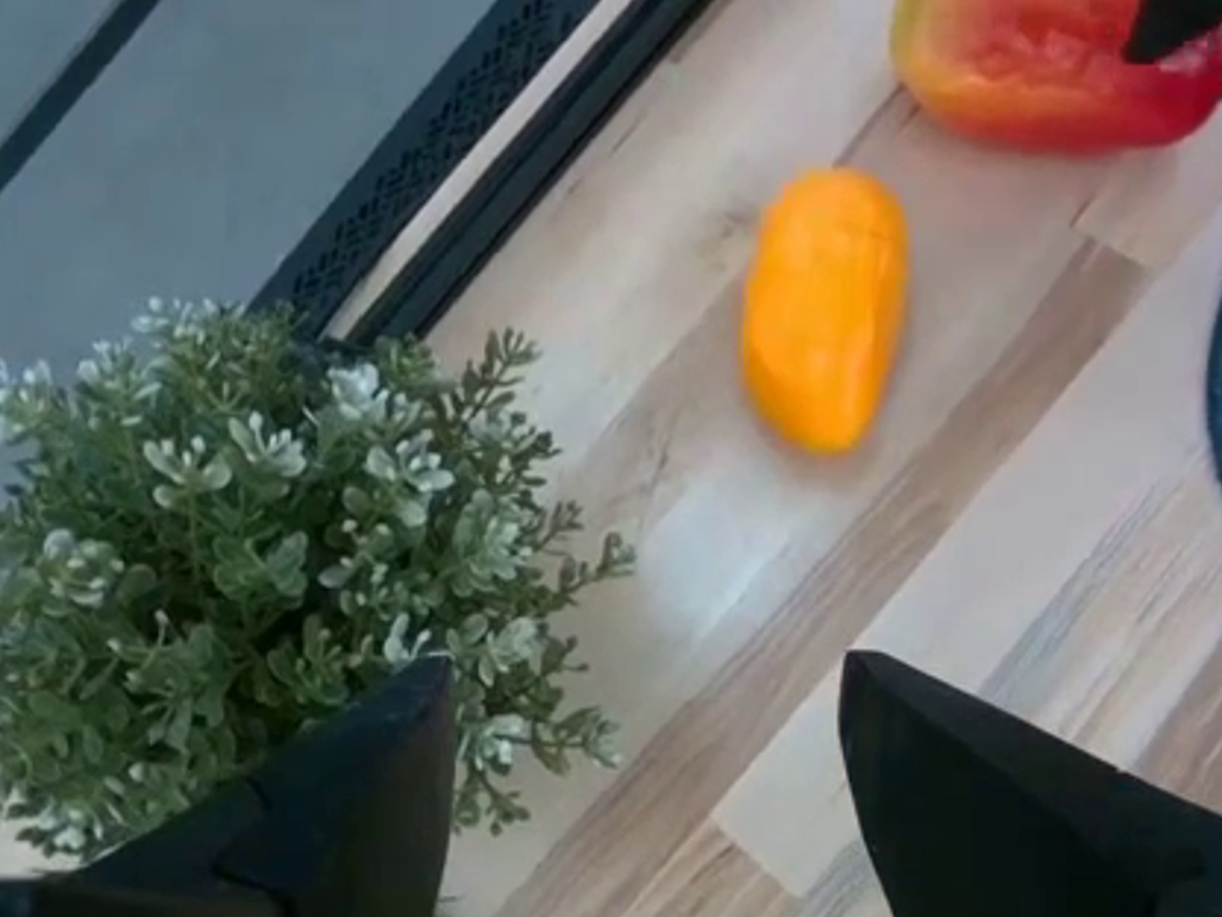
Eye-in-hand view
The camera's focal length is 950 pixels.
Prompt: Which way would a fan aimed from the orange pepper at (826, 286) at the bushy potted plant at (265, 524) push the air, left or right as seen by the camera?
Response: left

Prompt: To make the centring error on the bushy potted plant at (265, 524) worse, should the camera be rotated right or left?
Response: right

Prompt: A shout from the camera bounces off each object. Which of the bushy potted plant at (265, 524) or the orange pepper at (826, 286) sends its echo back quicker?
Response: the bushy potted plant

